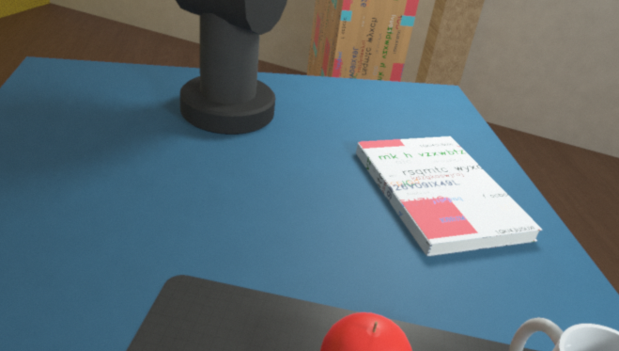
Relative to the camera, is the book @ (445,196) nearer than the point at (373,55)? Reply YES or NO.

YES

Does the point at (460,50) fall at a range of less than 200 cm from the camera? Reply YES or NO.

NO

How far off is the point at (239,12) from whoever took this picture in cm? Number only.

66.5

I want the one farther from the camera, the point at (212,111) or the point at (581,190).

point at (581,190)

